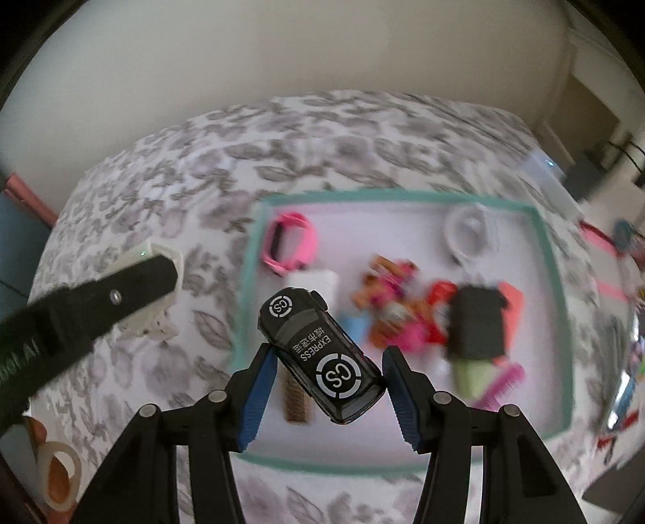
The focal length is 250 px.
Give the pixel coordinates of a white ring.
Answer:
[469, 231]

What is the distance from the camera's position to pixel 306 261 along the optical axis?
7.93 inches

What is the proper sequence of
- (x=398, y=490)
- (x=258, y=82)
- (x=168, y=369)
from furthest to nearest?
(x=258, y=82) → (x=168, y=369) → (x=398, y=490)

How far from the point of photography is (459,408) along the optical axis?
0.067m

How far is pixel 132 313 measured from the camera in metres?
0.065

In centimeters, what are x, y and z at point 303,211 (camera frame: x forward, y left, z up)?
(24.1, 2.4, 7.2)

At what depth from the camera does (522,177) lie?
23.9 centimetres

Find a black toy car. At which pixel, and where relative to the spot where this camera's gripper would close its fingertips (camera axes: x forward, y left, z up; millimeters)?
[320, 350], offset (-28, 4, 8)

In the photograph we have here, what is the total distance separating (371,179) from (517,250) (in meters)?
0.179

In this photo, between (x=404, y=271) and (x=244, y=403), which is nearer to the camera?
(x=244, y=403)

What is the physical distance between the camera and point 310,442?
16.9 cm

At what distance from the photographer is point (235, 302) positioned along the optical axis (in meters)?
0.225

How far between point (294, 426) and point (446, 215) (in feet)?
0.799

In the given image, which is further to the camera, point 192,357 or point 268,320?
point 192,357

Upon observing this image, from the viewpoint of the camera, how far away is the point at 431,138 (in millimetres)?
276

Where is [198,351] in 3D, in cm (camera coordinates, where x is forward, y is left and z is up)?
(21.1, 12.5, -6.5)

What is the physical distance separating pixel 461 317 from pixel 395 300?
0.164ft

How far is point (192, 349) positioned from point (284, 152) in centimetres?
26.0

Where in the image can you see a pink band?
(288, 244)

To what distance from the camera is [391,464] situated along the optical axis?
0.504 ft
